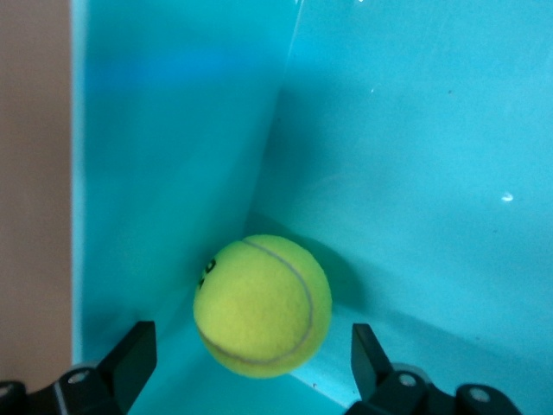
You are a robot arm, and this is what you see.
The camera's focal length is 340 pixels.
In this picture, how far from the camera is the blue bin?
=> It's about 152mm away.
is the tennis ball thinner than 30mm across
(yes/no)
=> no
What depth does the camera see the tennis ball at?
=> I'd say 148mm.
